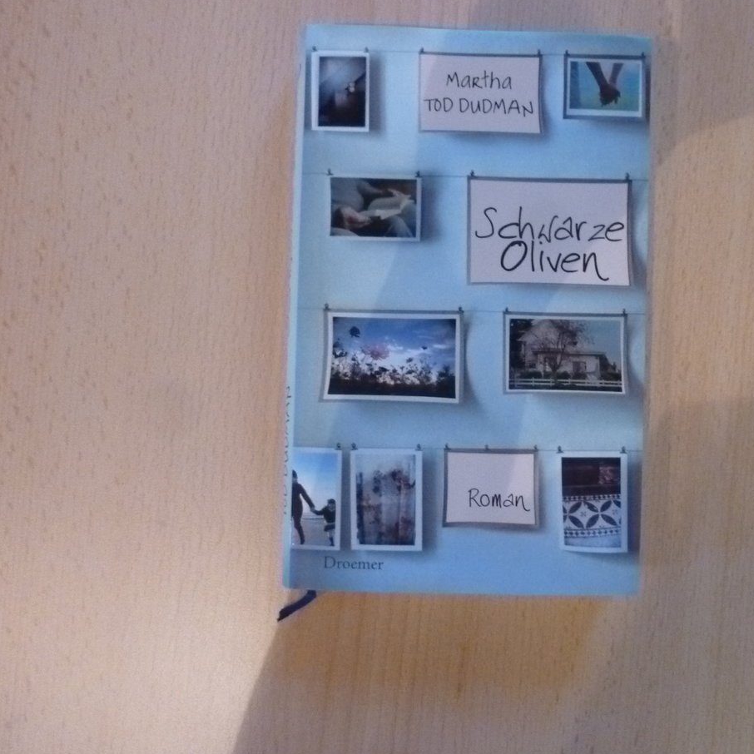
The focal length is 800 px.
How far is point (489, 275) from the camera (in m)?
0.299
